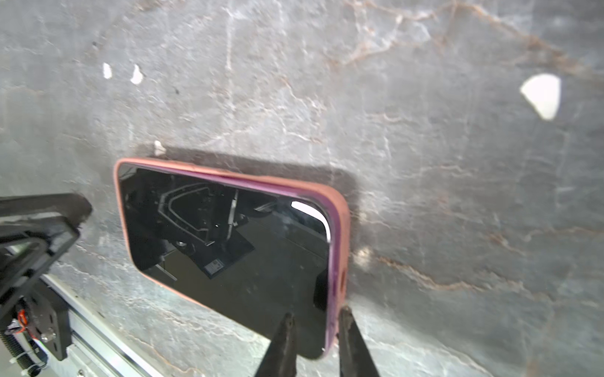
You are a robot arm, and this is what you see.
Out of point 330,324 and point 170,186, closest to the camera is point 330,324.
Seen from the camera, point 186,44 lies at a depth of 13.0 cm.
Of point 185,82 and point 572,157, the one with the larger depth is point 185,82.
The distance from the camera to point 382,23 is 8.6 cm.
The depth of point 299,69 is 10.5 cm.
